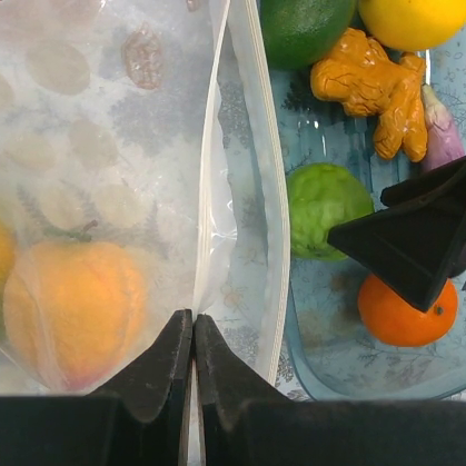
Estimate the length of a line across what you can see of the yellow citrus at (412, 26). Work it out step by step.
Actual span ≈ 7.3 cm
Opposite edges: (366, 26), (463, 26)
Span in pixels = 463 − 366 = 97 px
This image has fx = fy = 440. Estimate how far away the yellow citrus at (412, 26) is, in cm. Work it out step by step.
Depth = focal length × actual span / span in pixels = 440 × 7.3 / 97 = 33.1 cm
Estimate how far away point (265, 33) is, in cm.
28.6
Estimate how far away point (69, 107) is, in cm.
29.9
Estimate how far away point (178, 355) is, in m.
0.10
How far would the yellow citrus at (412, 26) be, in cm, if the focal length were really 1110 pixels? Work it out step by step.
Depth = focal length × actual span / span in pixels = 1110 × 7.3 / 97 = 83.5 cm
